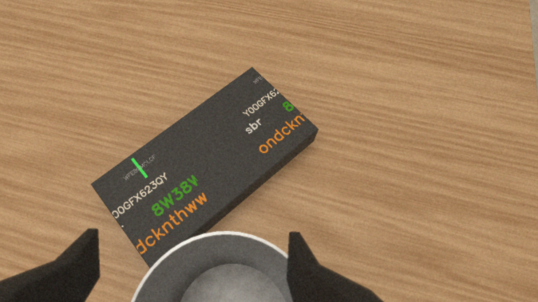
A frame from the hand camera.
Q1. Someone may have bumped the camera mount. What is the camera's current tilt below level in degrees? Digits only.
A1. 67

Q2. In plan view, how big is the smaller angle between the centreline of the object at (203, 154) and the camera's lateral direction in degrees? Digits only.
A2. 42

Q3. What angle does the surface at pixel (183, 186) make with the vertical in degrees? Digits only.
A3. 90

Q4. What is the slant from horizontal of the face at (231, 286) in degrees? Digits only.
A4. 0

